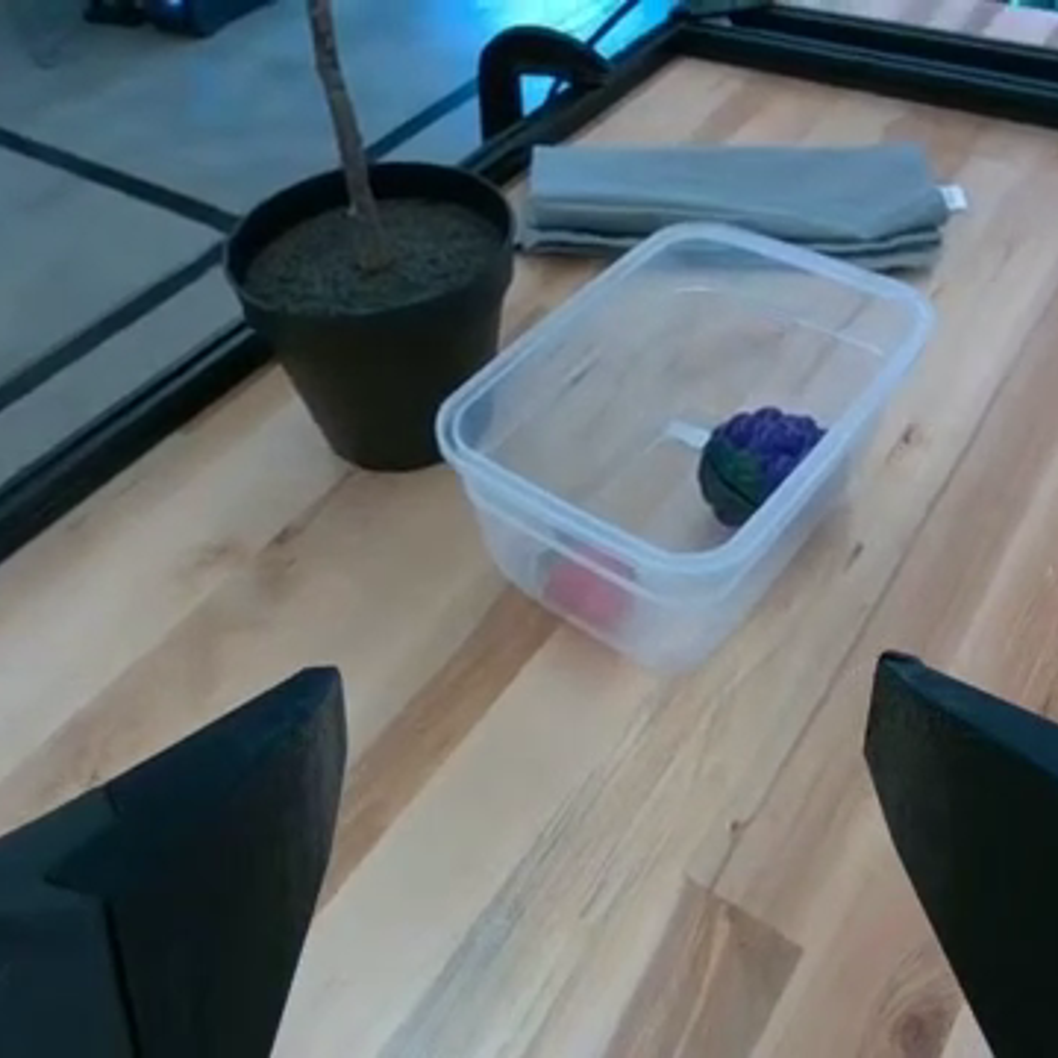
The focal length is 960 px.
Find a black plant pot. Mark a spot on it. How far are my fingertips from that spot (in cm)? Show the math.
Where the fingertips would meet: pixel (600, 704), depth ~ 11.0 cm
Black plant pot: pixel (374, 365), depth ~ 37.6 cm
Ahead = object depth - fingertip depth = 37.6 - 11.0 = 26.6 cm
Right of the fingertips ~ -6.4 cm
Down from the fingertips ~ -8.7 cm
Straight-line distance = sqrt(ahead**2 + right**2 + down**2) = sqrt(26.6**2 + (-6.4)**2 + (-8.7)**2) = 28.7 cm
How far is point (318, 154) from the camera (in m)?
2.509
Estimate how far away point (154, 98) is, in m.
2.830
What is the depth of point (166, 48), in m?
3.089
